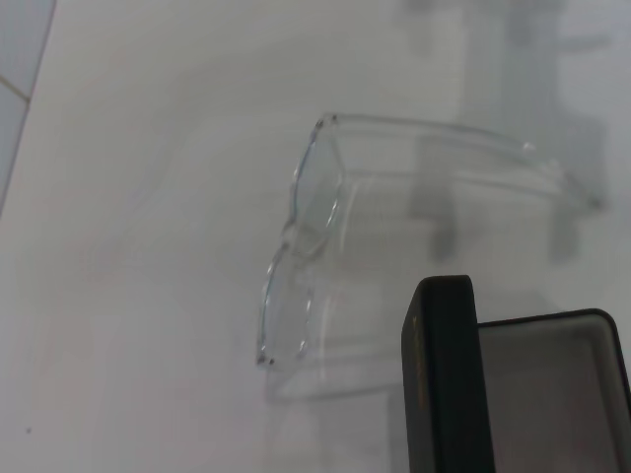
- I'm trying to figure out how much farther back the point at (x=279, y=127) is than the point at (x=542, y=182). Any idea in meters? Digits only.
= 0.078
- How far is the point at (x=514, y=257) from where the picture was taken in meters? Digits only.
= 0.305
- Is the camera more than 0.18 metres away from the point at (x=120, y=137)?
= Yes
